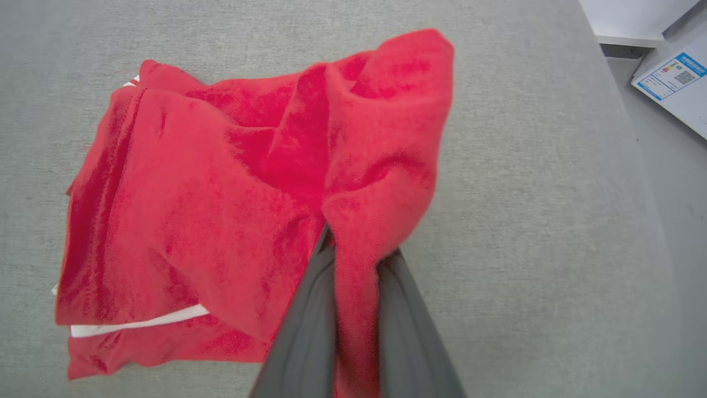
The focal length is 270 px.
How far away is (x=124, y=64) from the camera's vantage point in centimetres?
20.2

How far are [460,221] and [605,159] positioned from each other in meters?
0.13

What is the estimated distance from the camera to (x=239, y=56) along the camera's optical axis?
20.8 centimetres

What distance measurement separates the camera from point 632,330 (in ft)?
0.55

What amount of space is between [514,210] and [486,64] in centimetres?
12.4

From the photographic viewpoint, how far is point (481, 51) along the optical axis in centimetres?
22.4

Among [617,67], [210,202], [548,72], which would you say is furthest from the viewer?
[617,67]

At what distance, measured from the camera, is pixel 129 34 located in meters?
0.21

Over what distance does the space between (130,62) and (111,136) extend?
3.49 inches

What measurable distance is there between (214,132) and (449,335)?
0.583 feet

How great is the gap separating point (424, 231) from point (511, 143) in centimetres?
9.7

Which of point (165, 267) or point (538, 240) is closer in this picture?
point (165, 267)

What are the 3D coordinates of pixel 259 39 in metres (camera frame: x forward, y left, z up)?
(0.213, 0.074, 0.125)

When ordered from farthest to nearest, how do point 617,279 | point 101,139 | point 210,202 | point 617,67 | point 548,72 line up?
point 617,67, point 548,72, point 617,279, point 101,139, point 210,202

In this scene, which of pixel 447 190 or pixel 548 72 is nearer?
pixel 447 190

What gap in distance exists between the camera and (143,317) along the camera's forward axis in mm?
143

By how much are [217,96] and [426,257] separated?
0.17m

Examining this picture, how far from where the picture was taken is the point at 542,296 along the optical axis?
170mm

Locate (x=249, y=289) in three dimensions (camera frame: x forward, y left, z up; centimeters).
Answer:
(12.6, 4.8, -4.4)

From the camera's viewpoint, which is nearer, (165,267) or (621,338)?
(165,267)

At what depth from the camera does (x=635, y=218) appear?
7.39 inches

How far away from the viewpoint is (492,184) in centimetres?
18.9

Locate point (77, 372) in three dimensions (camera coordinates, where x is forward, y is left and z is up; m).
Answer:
(0.144, 0.158, -0.102)
